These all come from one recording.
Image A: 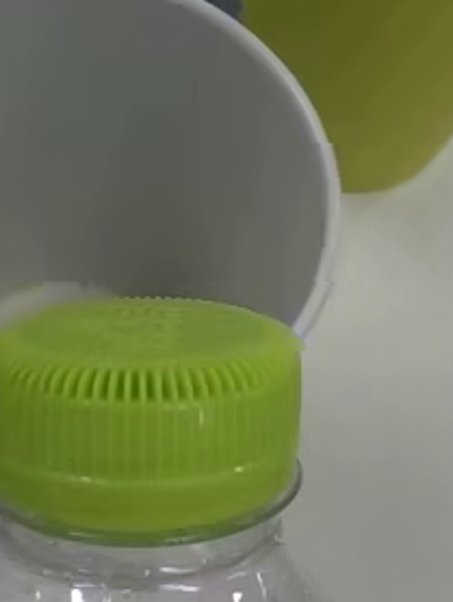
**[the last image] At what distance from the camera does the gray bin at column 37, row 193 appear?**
0.461 metres

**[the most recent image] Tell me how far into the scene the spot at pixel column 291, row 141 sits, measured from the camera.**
0.352 metres

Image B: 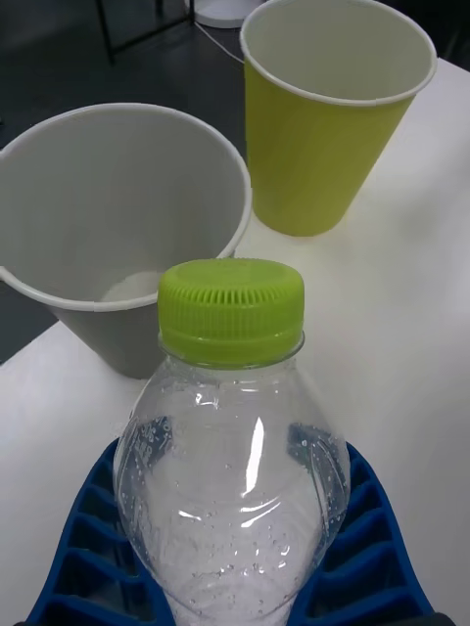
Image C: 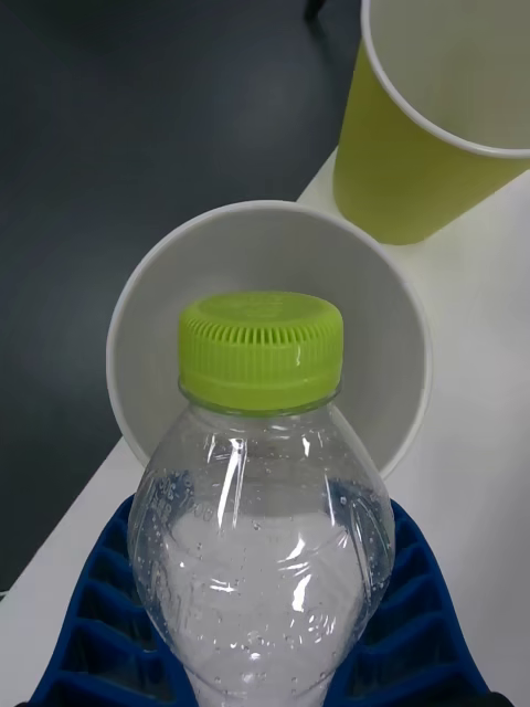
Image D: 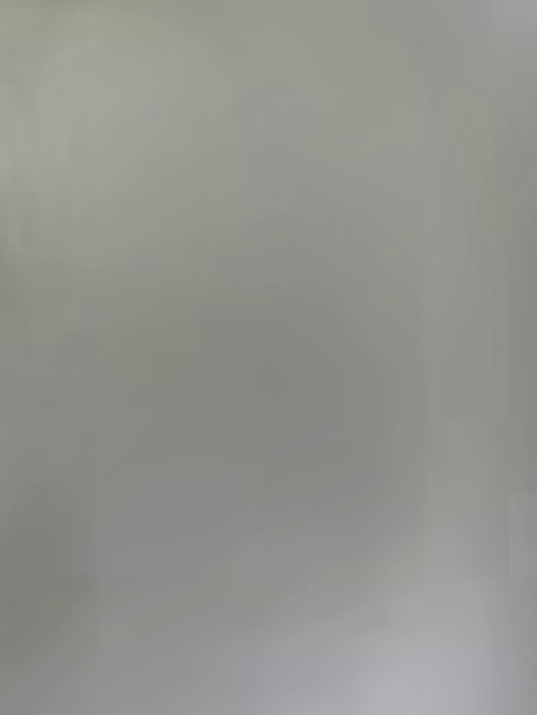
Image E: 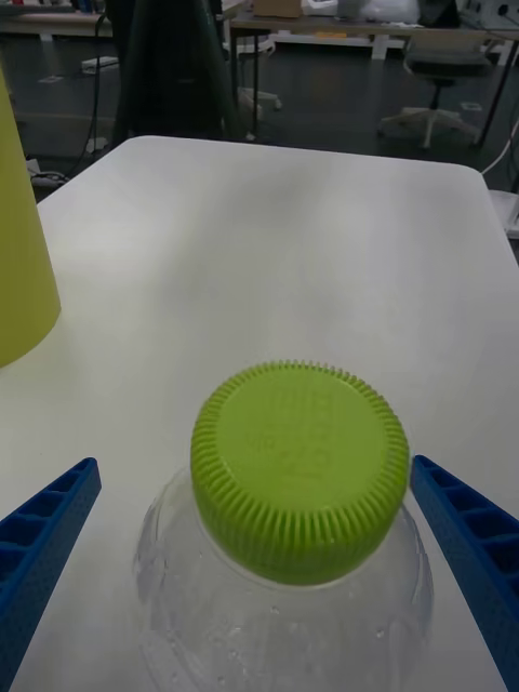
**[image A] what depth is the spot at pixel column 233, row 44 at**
0.357 metres

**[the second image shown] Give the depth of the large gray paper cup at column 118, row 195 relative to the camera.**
0.408 metres

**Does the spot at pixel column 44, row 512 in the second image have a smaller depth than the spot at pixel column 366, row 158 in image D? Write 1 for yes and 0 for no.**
1

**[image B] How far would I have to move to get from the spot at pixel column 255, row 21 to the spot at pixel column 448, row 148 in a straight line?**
0.443 metres

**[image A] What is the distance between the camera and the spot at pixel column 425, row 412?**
0.549 metres

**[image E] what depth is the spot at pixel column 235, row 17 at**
2.225 metres

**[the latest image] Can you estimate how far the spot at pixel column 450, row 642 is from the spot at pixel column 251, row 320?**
0.273 metres

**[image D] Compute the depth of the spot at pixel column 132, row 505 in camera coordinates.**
0.423 metres

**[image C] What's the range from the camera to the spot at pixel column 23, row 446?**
0.479 metres

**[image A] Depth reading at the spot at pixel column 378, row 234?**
0.602 metres

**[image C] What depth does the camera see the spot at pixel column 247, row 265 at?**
0.356 metres

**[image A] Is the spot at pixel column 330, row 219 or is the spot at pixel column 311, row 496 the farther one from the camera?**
the spot at pixel column 311, row 496

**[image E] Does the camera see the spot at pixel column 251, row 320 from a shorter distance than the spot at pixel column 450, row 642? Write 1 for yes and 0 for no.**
0

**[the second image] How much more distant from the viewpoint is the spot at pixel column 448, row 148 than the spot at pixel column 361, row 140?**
0.272 metres

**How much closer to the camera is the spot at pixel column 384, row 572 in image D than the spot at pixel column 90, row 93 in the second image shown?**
1.332 metres

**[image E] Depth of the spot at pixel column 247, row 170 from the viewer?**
0.660 metres

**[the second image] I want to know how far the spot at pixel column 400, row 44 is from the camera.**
0.437 metres

